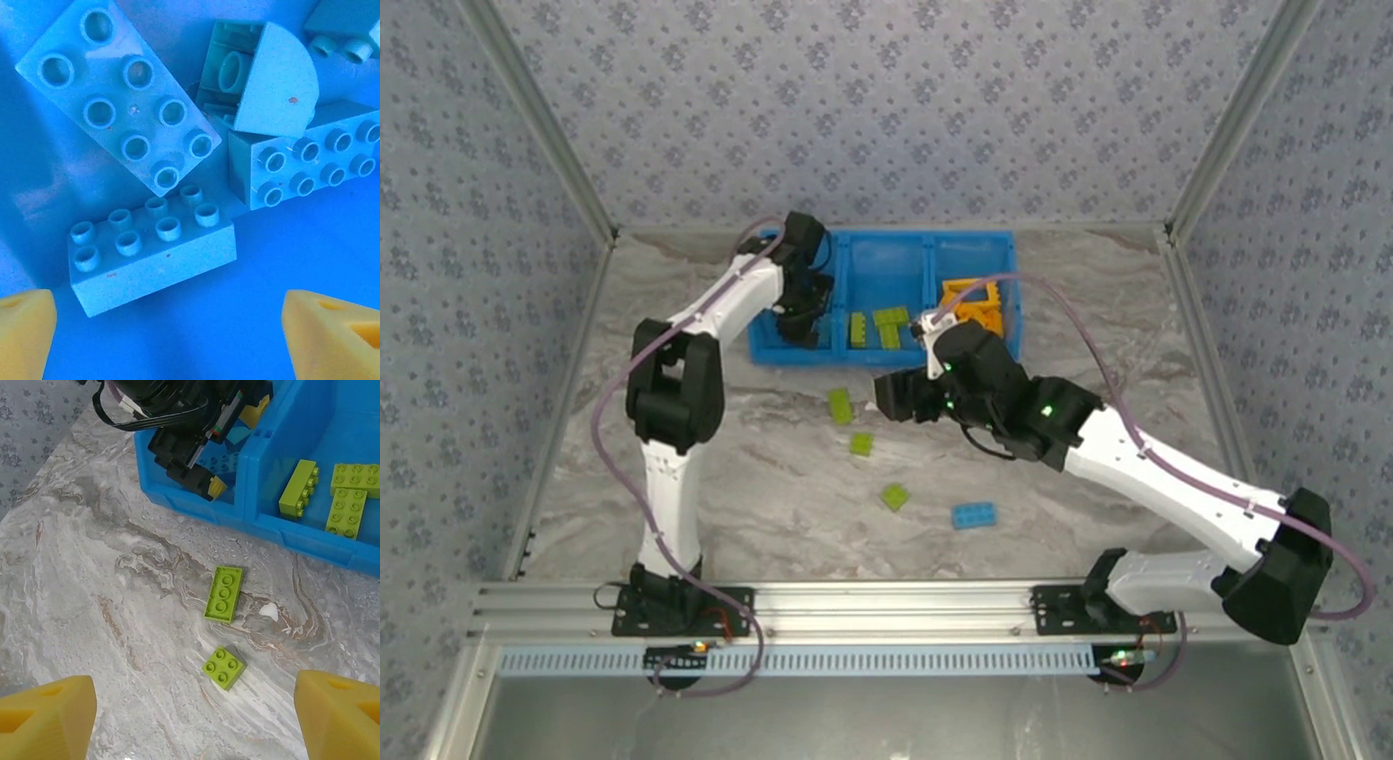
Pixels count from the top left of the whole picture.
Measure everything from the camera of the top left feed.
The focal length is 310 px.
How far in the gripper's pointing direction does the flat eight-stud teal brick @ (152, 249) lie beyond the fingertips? Roughly 25 mm ahead of the tips.
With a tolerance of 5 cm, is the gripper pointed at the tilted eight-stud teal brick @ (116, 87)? No.
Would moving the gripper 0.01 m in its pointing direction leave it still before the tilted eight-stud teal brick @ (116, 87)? Yes.
